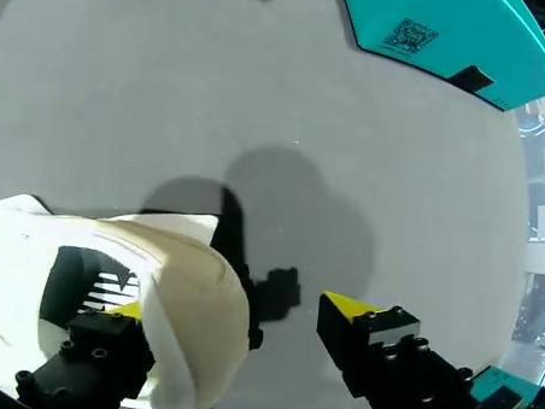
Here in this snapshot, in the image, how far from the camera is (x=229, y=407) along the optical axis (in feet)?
0.519

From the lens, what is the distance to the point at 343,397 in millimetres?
177

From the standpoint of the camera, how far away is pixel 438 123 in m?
0.214

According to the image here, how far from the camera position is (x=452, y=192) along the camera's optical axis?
8.32 inches

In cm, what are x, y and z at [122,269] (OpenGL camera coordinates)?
(-8.0, -3.5, -11.7)

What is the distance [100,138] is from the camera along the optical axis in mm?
153

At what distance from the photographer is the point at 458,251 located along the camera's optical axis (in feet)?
0.688

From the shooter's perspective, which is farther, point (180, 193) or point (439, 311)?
point (439, 311)

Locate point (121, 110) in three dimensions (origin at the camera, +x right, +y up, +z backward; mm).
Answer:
(-111, 71, -157)

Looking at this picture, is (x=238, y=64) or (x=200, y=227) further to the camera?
(x=238, y=64)

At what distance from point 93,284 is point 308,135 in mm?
174

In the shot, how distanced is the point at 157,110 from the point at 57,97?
0.102 m

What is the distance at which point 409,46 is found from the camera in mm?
181

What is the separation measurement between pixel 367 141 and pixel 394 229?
0.244 ft

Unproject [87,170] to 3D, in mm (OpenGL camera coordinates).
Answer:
(-134, 25, -150)

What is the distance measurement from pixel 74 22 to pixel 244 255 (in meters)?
0.282

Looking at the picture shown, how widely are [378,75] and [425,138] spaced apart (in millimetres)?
73

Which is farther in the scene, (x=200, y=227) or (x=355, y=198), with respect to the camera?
(x=355, y=198)

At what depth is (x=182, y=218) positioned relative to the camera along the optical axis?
154mm

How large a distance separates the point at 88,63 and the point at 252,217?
0.193 metres

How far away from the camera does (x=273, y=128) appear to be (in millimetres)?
179
